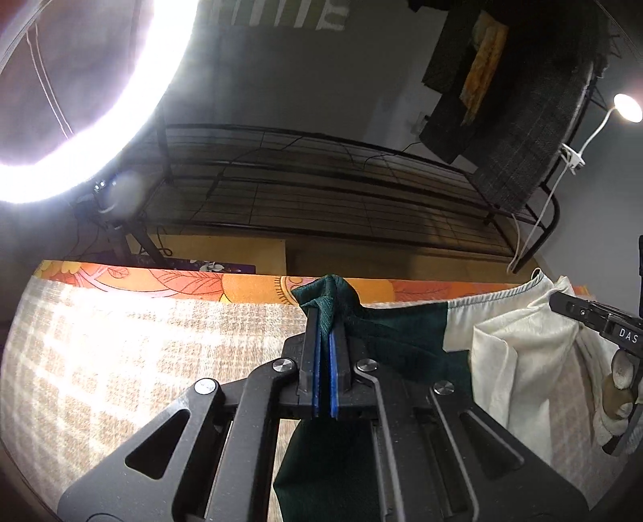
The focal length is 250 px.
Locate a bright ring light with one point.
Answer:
(120, 100)

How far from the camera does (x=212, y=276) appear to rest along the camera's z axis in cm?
21.0

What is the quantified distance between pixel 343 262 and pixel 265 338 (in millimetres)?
542

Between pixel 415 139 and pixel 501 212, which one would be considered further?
pixel 415 139

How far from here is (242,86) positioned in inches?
32.91

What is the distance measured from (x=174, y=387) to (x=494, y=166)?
652 mm

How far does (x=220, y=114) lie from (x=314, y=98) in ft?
1.41

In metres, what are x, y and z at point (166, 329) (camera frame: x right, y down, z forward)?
(-0.125, 0.060, 0.165)

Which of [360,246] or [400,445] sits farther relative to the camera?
[360,246]

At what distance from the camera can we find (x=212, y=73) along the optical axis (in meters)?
0.76

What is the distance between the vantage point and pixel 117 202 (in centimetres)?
18.3

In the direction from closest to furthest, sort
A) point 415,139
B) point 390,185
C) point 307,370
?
point 307,370 < point 390,185 < point 415,139

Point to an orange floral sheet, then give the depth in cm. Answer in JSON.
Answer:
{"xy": [200, 281], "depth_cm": 20.3}

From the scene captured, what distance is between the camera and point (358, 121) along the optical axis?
1.03 m

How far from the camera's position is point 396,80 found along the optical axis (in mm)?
869

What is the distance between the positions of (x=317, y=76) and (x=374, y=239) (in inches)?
28.90

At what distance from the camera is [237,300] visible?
0.648 feet

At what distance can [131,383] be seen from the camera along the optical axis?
5.00 inches

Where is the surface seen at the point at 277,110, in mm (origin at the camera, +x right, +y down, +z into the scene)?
(-194, -641, 954)

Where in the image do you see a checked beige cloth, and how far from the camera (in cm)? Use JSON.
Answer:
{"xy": [140, 345], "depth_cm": 15.0}

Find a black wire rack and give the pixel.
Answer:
(321,188)
